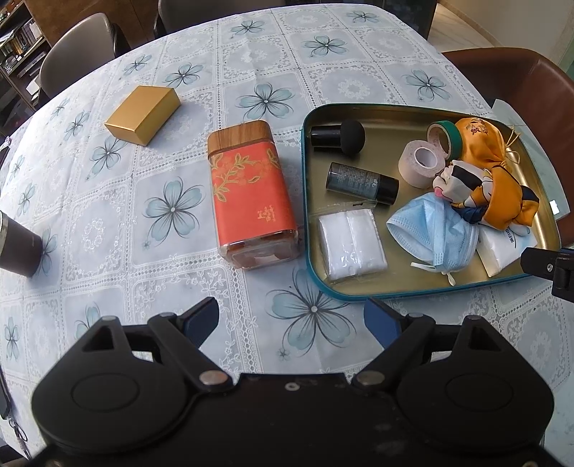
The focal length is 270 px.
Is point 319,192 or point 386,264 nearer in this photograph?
point 386,264

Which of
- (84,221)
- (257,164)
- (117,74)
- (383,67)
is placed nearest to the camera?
(257,164)

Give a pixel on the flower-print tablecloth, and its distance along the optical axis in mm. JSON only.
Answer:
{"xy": [250, 64], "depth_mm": 370}

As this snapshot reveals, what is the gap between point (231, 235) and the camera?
0.198 meters

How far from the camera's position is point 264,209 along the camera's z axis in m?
0.203

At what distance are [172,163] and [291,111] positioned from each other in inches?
6.56

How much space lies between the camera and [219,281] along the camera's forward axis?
0.825 ft

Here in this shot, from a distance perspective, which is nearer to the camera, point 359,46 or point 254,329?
point 254,329

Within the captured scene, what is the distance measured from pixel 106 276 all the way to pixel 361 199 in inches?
11.98

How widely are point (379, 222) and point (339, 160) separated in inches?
3.24

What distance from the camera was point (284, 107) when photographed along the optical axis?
32.7cm

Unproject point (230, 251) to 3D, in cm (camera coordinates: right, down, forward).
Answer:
(-4.8, 1.2, 20.0)

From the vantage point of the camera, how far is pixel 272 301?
0.794 feet

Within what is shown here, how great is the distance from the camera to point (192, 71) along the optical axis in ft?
1.249

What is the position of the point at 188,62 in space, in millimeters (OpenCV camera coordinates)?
(-195, -322, 395)

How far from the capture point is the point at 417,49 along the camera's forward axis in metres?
0.380

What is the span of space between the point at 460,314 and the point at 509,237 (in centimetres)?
9.7

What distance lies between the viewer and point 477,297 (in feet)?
0.743
